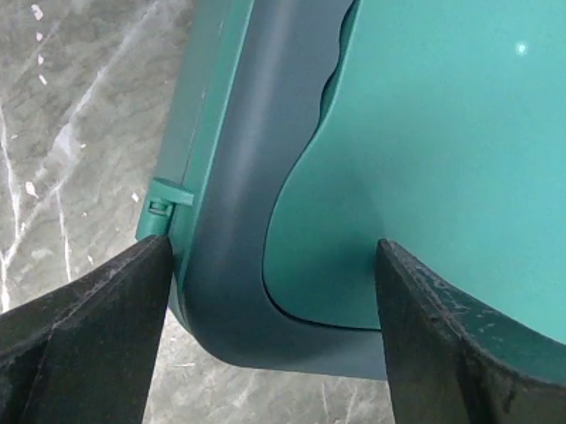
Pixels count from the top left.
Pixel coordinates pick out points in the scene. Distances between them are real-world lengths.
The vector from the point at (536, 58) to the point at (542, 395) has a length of 5.1 inches.
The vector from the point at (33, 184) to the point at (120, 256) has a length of 6.5 inches.
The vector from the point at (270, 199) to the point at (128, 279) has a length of 1.7 inches.
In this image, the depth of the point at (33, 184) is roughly 10.5 inches.
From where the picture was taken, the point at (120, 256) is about 4.9 inches away.
